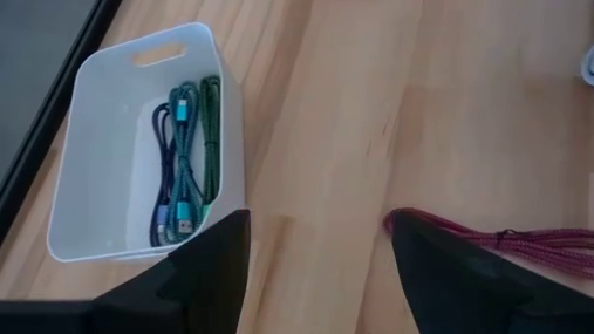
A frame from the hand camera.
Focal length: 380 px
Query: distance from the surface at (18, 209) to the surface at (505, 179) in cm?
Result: 47.9 centimetres
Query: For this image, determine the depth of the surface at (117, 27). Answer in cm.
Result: 48.2 centimetres
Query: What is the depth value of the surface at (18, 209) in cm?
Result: 40.7 centimetres
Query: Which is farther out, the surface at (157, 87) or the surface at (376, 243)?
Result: the surface at (157, 87)
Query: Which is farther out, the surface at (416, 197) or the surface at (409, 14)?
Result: the surface at (409, 14)
